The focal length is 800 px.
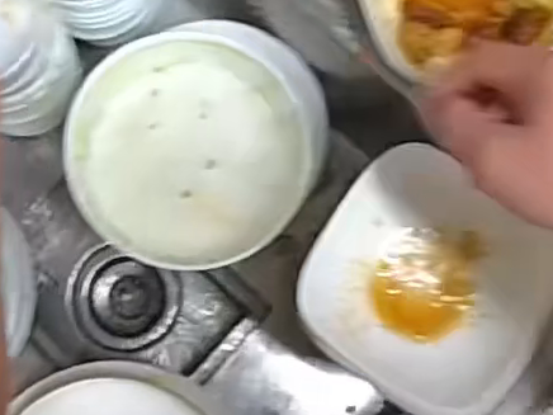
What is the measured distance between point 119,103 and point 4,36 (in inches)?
4.20

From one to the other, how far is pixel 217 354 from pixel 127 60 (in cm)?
30.6

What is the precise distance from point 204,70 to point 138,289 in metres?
0.34

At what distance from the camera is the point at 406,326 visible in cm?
57.9

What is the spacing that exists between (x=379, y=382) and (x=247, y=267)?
0.790 ft

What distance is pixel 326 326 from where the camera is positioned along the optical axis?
1.781 ft

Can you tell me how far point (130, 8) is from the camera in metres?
0.70

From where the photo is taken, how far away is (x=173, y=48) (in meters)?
0.66

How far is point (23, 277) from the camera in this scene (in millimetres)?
714

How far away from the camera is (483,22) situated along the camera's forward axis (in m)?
0.59

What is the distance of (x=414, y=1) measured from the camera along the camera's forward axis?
23.76 inches

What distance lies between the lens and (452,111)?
0.44m

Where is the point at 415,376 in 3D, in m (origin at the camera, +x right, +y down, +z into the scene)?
(0.093, 0.116, 0.560)

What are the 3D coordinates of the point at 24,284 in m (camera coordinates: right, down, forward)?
(-0.233, 0.071, 0.714)

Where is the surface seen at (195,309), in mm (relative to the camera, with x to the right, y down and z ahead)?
(-90, 109, 853)

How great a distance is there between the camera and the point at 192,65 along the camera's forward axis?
66.2cm
